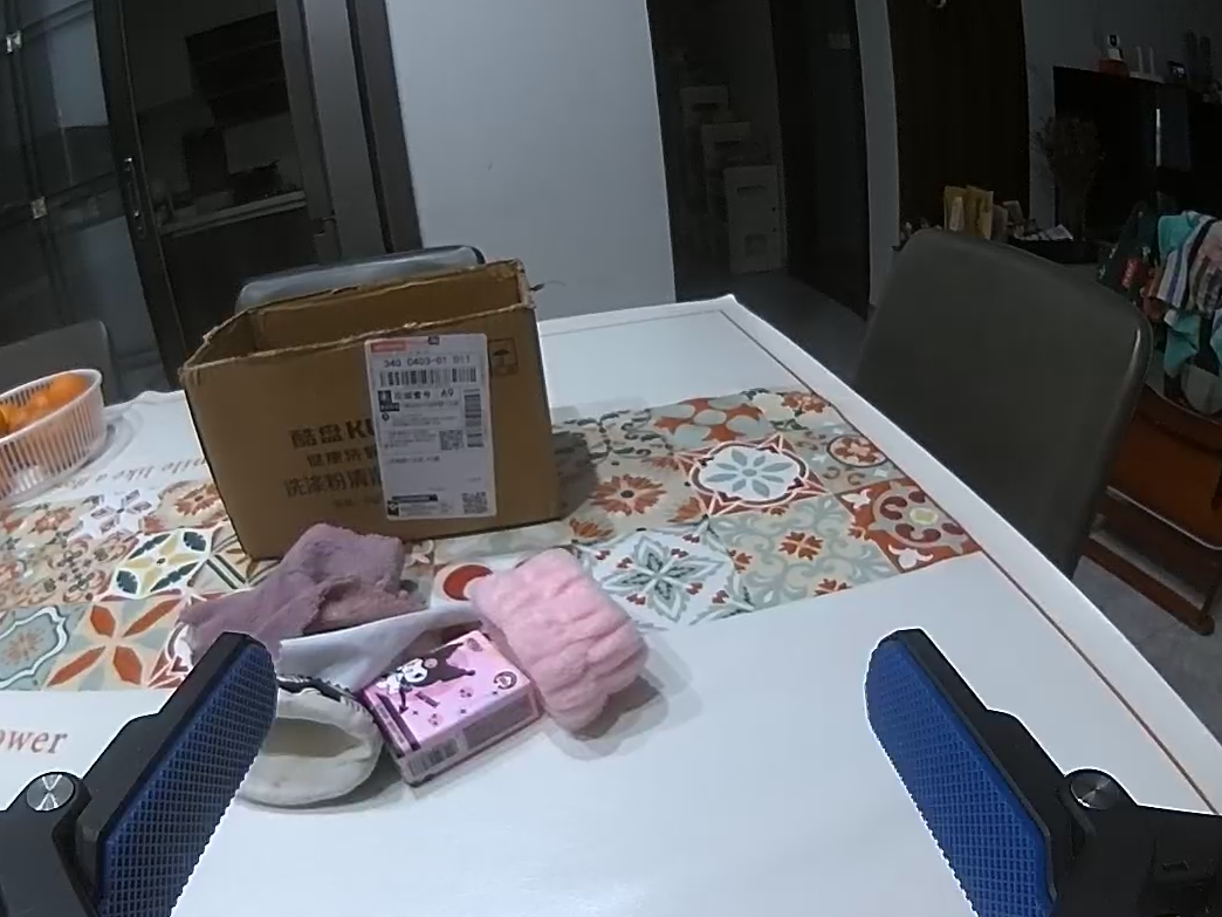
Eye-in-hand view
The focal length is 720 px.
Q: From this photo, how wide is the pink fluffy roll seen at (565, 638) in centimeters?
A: approx. 5.1 centimeters
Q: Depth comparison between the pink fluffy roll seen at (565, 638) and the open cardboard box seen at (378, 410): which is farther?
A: the open cardboard box
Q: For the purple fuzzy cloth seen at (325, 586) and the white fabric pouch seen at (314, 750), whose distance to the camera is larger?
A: the purple fuzzy cloth
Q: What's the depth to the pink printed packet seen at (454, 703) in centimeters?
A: approx. 30.5 centimeters
